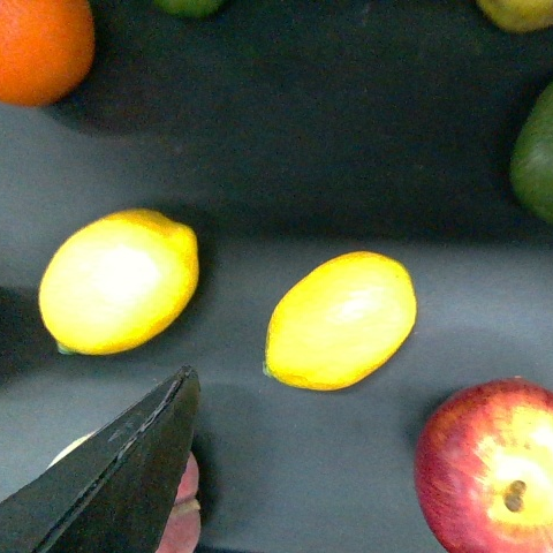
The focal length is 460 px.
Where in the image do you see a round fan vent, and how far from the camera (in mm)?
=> I don't see any round fan vent in this image.
